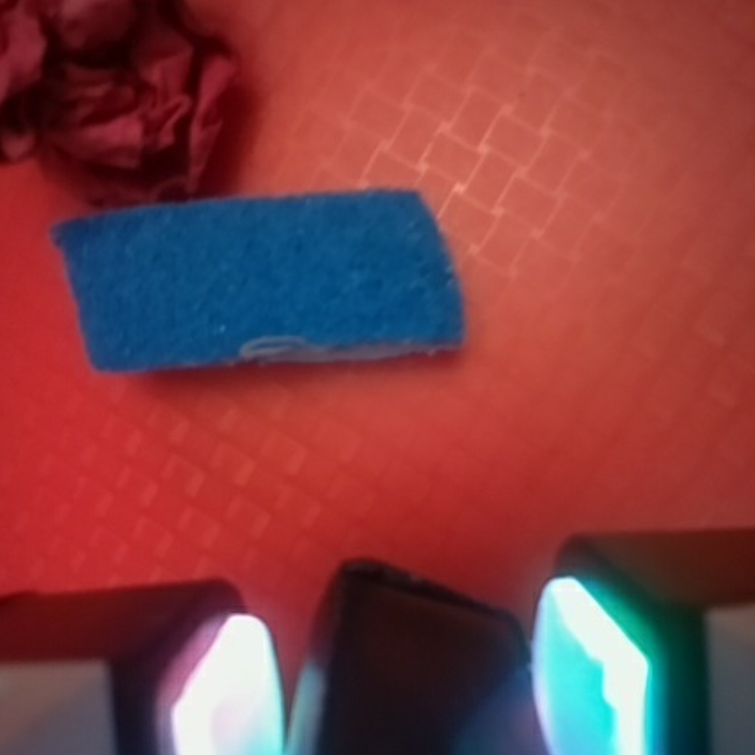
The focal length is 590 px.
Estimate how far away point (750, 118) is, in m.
0.098
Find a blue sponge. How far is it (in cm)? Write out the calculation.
Position in the image: (317, 278)
Opposite edges: (253, 199), (263, 359)
Size in pixels = sqrt((263 - 253)^2 + (359 - 199)^2) = 160 px
Physical size ≈ 2.5 cm
Depth = focal length * physical size / size in pixels = 590 * 2.5 / 160 = 9.2 cm
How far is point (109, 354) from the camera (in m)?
0.097
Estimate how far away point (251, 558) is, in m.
0.120
